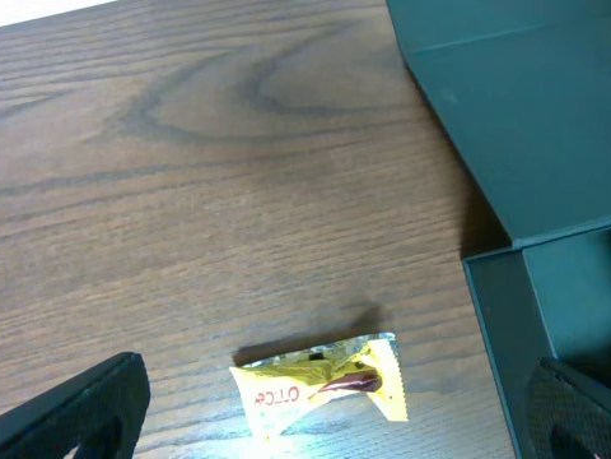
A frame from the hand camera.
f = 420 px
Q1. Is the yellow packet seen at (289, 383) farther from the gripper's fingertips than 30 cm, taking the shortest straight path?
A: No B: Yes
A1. A

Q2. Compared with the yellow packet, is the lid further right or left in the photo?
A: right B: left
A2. A

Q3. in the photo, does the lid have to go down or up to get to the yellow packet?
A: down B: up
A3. A

